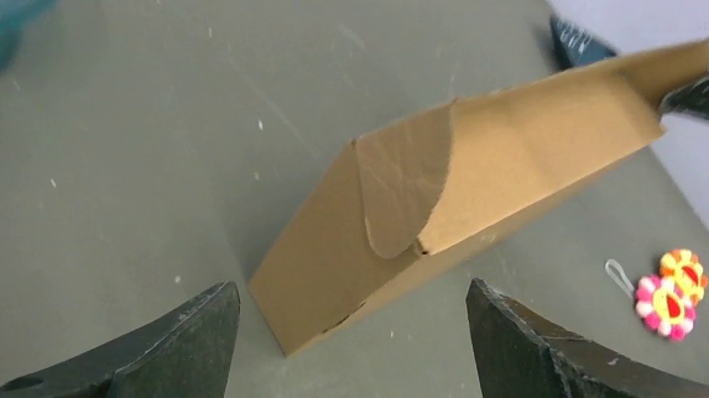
Farther one, the flower toy located at column 681, row 266 or the cardboard located at column 425, row 192? Use a full sentence.

Depth comparison of the flower toy located at column 681, row 266 and the cardboard located at column 425, row 192: the farther is the flower toy.

Am I right that the flower toy located at column 681, row 266 is wider than 99 mm? Yes or no?

no

